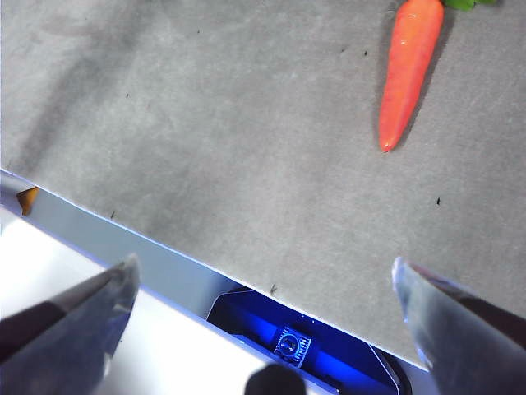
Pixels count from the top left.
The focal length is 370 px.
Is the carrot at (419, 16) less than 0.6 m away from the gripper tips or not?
yep
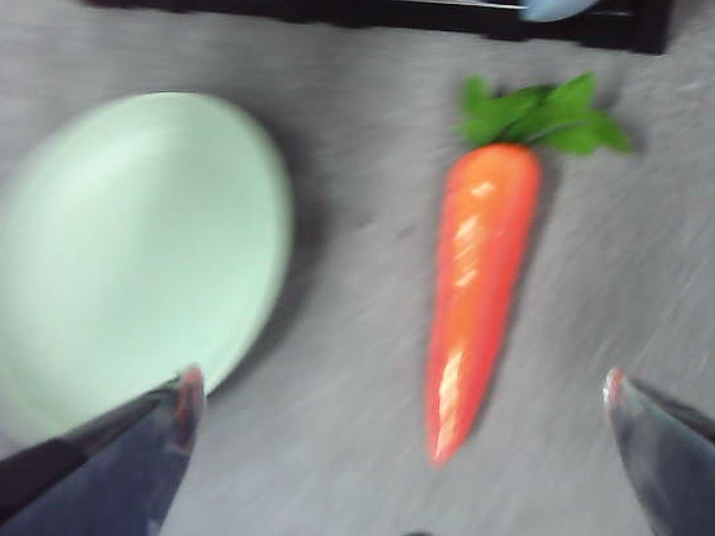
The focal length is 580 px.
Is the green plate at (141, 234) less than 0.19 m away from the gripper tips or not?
nope
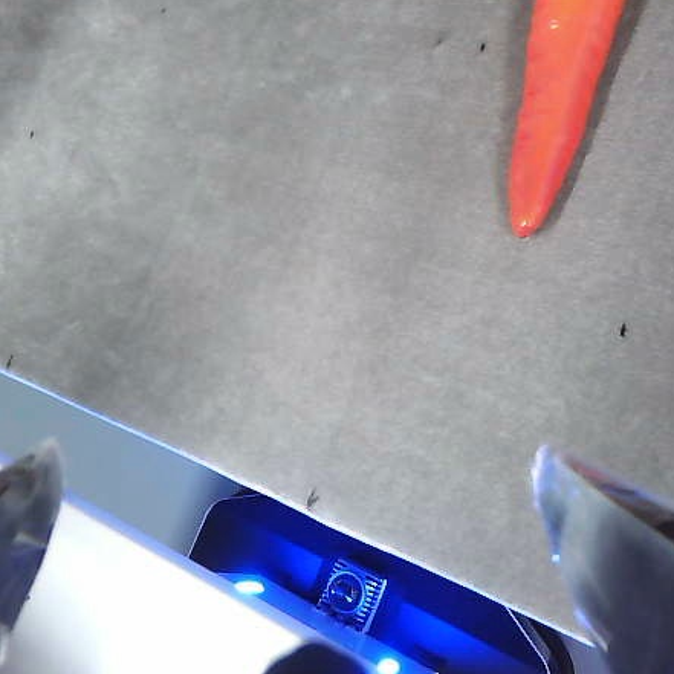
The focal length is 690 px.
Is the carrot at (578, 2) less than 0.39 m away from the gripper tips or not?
yep
